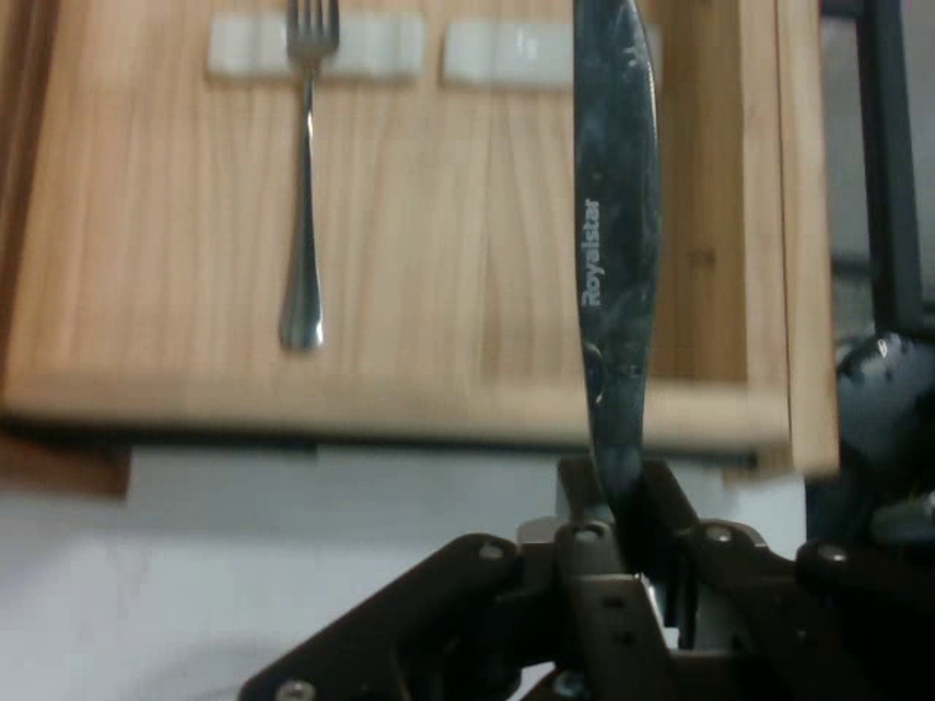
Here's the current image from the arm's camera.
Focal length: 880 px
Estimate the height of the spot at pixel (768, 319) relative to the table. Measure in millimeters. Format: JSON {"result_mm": 71}
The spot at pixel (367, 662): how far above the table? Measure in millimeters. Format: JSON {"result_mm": 321}
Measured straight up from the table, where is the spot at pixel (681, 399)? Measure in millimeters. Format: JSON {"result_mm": 72}
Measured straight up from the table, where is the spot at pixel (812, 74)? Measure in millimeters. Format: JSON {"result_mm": 69}
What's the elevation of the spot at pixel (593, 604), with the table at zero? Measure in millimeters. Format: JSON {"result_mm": 314}
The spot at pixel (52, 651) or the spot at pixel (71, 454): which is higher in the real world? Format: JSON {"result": "spot at pixel (71, 454)"}
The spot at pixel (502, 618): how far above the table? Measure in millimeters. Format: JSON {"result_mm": 296}
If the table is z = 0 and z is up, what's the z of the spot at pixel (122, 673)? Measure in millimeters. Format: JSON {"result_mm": 0}
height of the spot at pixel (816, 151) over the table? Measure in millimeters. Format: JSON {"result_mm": 71}
